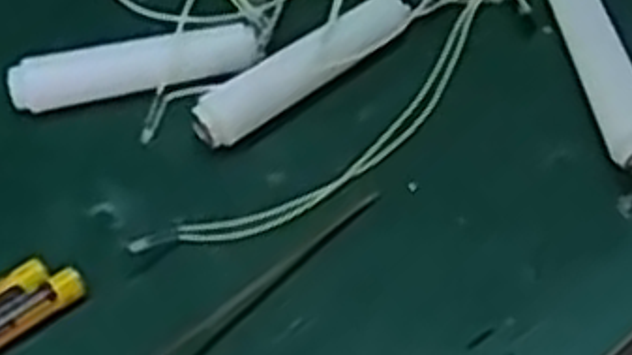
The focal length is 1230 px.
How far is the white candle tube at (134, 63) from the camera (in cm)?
45.2
